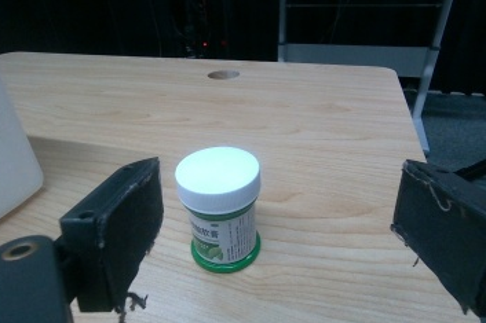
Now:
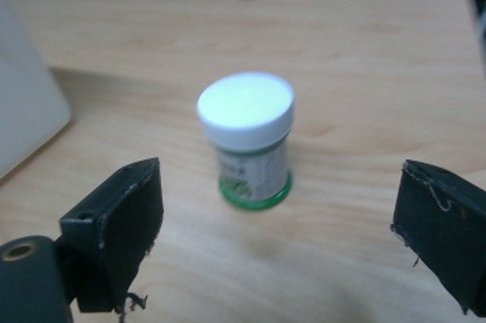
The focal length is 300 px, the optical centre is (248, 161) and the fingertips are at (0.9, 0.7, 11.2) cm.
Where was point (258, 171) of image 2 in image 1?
[228, 234]
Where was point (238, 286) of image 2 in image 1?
out of view
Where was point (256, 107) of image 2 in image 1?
[228, 175]
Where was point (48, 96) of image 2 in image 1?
[24, 164]
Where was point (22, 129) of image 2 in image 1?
out of view
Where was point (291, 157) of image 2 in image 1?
[258, 222]
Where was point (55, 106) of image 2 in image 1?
[29, 173]
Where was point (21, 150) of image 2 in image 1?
out of view
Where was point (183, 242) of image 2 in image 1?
[155, 308]
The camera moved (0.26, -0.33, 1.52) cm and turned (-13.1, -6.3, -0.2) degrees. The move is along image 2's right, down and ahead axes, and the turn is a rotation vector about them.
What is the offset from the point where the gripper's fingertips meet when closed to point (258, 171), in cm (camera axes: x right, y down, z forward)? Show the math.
Match in image 1: (228, 234)
Lens distortion: small
With the camera's turn undone = (228, 234) rotated by (13.1, 6.3, 0.2) degrees = (261, 164)
Shift in y = 164 − 171 = -7 px, too small to triangulate
Depth by eye ≈ 13.2 cm
Right of the camera = (x − centre x) × depth / focal length = (258 − 248) × 13.2 / 300 = 0.4 cm
Down from the camera = (y − centre y) × depth / focal length = (171 − 161) × 13.2 / 300 = 0.4 cm
Offset = (right, down, depth) − fingertips = (0.4, 0.4, 13.2) − (0.9, 0.7, 11.2) = (-0.5, -0.3, 2.0) cm
Between the fingers? no
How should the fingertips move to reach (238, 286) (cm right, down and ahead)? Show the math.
Match in image 1: out of view, so can't triangulate
Depth by eye ≈ 12.4 cm
Right of the camera = (x − centre x) × depth / focal length = (238 − 248) × 12.4 / 300 = -0.4 cm
Down from the camera = (y − centre y) × depth / focal length = (286 − 161) × 12.4 / 300 = 5.2 cm
Offset = (right, down, depth) − fingertips = (-0.4, 5.2, 12.4) − (0.9, 0.7, 11.2) = (-1.3, 4.5, 1.2) cm
Between the fingers? no
